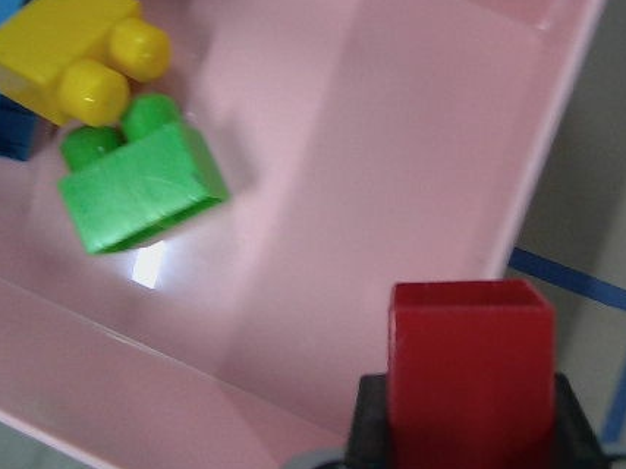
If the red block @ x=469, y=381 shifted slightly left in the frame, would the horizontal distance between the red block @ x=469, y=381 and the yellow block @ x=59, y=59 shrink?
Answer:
Yes
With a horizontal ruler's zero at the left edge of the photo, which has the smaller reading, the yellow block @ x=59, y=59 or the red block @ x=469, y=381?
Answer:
The yellow block
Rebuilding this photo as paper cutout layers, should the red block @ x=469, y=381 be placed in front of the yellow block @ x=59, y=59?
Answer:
Yes
